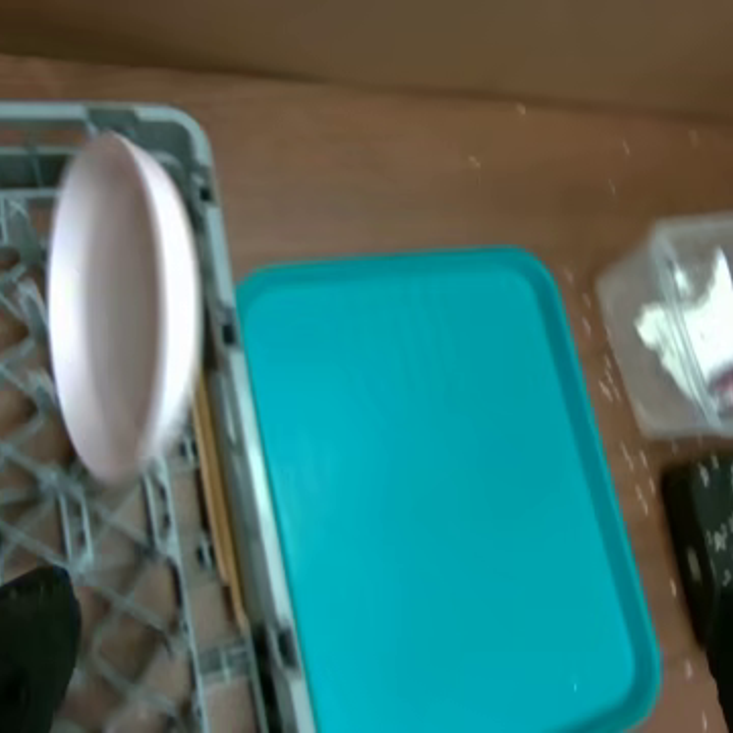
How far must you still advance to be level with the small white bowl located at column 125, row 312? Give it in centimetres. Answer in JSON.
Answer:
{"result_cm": 24.2}
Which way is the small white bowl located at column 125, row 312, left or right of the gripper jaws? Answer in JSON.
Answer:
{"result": "left"}
